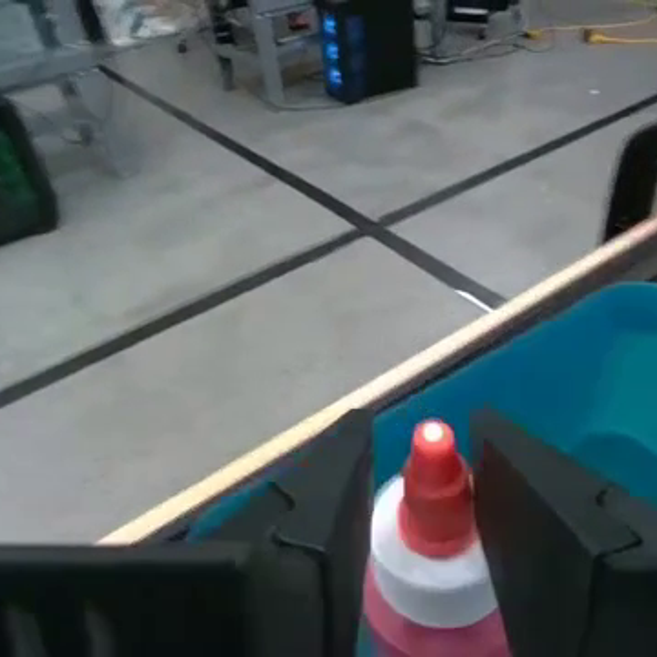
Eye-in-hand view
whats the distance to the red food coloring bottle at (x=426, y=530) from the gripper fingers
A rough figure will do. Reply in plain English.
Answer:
The separation between the fingertips and the red food coloring bottle at (x=426, y=530) measures 18 millimeters.
